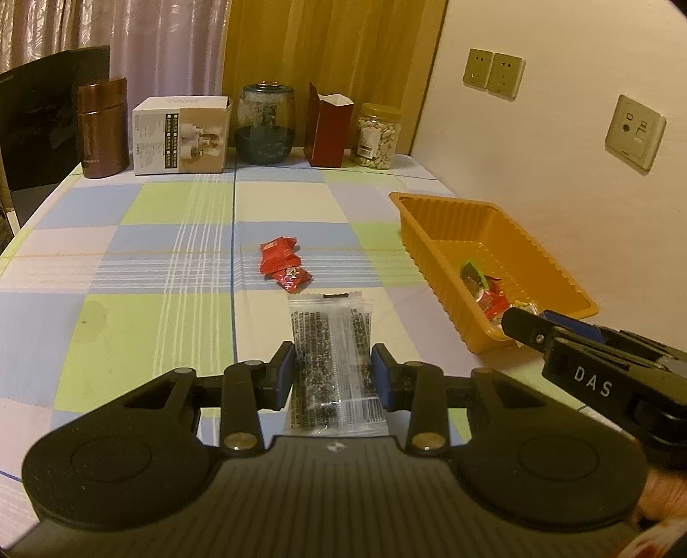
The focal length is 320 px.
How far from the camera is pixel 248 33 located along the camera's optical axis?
0.54 meters

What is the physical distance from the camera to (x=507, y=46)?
44.5 cm

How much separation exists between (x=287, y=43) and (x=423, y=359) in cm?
67.6

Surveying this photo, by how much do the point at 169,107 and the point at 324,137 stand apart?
31.4 cm

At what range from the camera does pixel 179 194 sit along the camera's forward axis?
19.32 inches

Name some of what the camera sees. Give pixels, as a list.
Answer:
- clear packet [330,365]

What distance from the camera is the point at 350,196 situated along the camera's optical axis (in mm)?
570

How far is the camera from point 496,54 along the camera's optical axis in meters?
0.47

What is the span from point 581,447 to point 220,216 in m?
0.48

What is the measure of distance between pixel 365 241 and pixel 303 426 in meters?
0.35

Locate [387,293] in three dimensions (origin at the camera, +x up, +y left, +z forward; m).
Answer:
(-0.026, -0.062, 0.376)

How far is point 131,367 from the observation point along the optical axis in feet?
0.78

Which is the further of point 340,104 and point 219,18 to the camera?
point 219,18

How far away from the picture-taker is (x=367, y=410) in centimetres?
13.5

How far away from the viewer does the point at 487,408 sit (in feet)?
0.23

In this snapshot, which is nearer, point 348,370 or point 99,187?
point 348,370

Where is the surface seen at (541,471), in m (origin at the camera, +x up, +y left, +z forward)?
(-0.039, -0.040, 0.044)

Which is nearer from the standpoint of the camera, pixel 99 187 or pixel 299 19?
pixel 99 187
